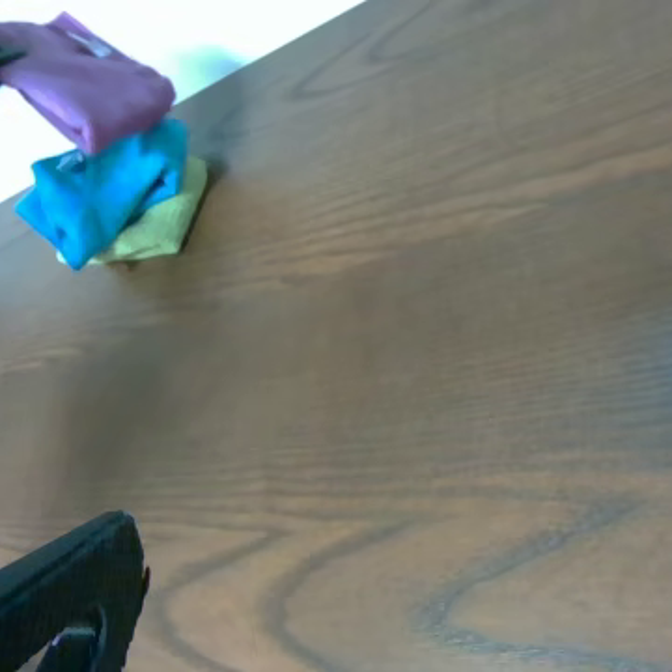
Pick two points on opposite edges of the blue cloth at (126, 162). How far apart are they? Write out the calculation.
Actual size ≈ 16.7 cm
Edge pixels: (37, 231), (179, 122)
Size in the image = √((179 - 37)² + (231 - 122)²) = 179 px
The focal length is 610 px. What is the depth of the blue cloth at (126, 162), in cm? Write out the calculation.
Distance = focal length × actual size / size in the image = 610 × 16.7 / 179 = 56.9 cm
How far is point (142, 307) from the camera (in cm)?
54.4
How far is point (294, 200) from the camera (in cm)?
49.9
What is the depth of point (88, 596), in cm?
8.1
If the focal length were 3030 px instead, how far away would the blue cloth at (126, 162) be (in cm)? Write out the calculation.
Distance = focal length × actual size / size in the image = 3030 × 16.7 / 179 = 282.7 cm
